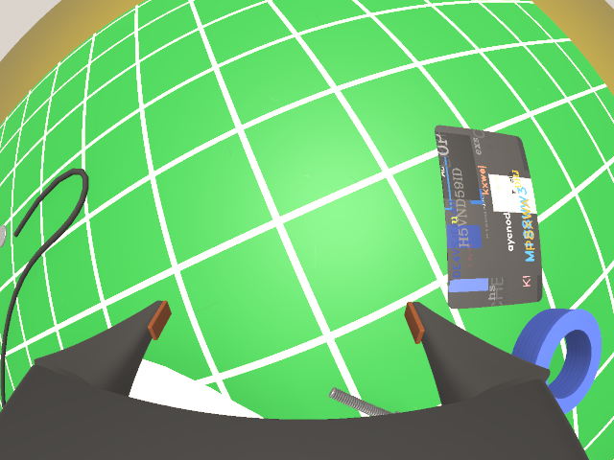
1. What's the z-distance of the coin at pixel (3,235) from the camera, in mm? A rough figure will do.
137 millimeters
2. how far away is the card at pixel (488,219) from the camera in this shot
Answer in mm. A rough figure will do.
110 millimeters
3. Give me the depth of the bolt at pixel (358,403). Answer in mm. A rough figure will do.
95 millimeters
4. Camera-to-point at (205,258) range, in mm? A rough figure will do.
119 millimeters
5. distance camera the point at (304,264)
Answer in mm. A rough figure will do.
114 millimeters
